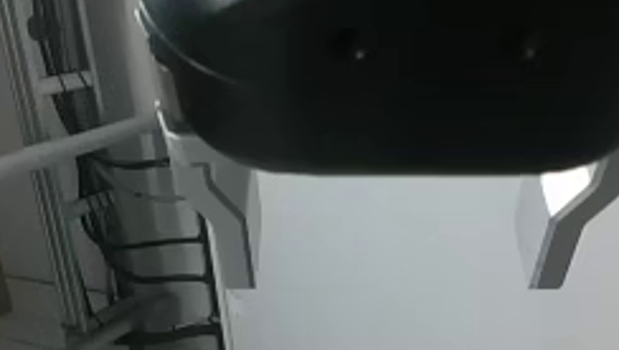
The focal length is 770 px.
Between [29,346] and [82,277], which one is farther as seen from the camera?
[29,346]

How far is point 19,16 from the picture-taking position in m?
1.775

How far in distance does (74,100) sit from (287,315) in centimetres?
74.5

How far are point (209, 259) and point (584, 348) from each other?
3.312 ft

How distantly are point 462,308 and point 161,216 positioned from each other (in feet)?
3.031

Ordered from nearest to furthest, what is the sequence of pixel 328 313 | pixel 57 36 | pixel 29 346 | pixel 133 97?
pixel 328 313 → pixel 57 36 → pixel 133 97 → pixel 29 346

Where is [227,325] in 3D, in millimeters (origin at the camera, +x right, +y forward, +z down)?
(-192, 1774, 350)

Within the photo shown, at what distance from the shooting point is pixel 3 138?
2.340 m

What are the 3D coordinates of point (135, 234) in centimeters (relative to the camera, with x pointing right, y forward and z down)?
(-46.7, 208.6, 16.1)

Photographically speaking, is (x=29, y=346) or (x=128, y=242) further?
(x=29, y=346)

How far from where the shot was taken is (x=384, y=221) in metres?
1.473

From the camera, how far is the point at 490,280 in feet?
4.563

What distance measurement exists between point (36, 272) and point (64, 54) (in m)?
0.895

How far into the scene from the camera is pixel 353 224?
150.9 centimetres

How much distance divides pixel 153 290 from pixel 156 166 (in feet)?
1.174

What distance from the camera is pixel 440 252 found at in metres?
1.429

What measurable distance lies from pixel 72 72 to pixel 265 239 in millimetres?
653

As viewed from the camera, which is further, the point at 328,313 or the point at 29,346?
the point at 29,346

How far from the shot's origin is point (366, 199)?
147.8 cm

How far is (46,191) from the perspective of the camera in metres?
1.854

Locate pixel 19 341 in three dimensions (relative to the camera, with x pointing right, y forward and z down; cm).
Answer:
(-88.7, 236.2, 50.9)

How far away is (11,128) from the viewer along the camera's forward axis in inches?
90.93

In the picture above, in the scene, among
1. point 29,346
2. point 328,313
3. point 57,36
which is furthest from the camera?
point 29,346
